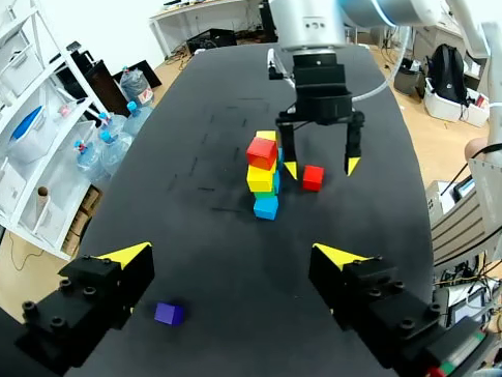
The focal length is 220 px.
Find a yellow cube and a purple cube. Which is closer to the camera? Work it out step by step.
Yellow cube: at (260, 178), depth ≈ 28.5 cm
Purple cube: at (169, 313), depth ≈ 25.3 cm
Depths: 25.3 < 28.5
Answer: purple cube
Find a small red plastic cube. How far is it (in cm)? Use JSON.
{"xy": [314, 173], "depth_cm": 33.6}
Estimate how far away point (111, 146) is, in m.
1.193
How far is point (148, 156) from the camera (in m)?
0.498
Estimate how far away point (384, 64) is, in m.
1.710
